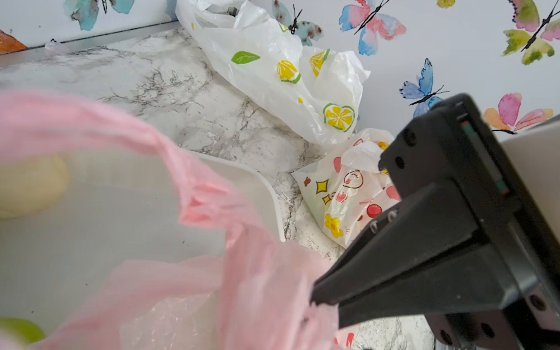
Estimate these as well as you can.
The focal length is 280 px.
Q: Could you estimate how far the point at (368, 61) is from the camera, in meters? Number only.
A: 0.724
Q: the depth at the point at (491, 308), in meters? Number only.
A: 0.081
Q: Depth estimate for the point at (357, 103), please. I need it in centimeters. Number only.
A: 55.1
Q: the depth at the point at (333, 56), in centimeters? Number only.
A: 56.1
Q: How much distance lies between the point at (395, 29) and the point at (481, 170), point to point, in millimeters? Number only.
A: 681
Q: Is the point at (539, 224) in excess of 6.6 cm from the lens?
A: Yes.
